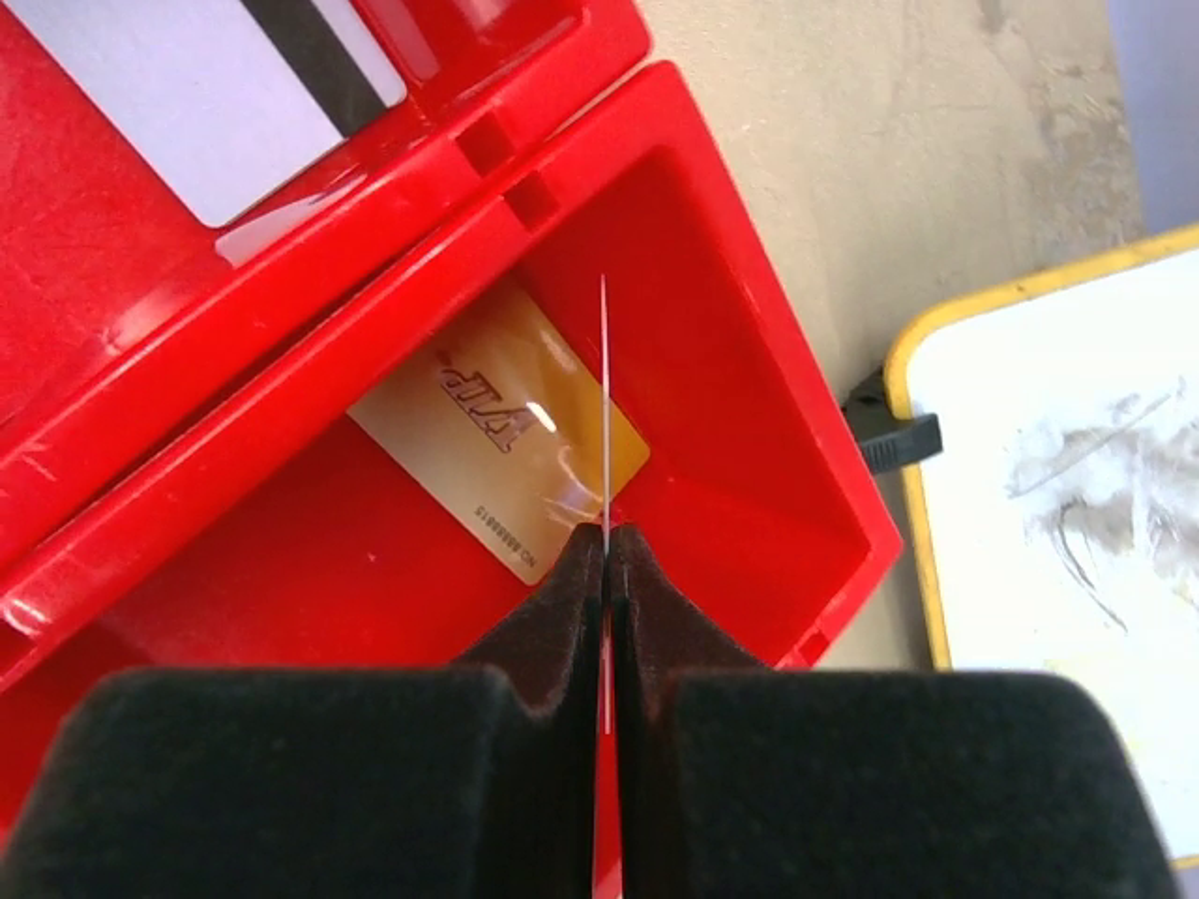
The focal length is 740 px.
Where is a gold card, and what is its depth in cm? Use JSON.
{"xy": [489, 412], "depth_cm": 18.9}
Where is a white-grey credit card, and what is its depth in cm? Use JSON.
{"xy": [231, 94], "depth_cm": 14.7}
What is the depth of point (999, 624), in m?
0.27
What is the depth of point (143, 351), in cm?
8.6
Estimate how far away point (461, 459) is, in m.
0.19
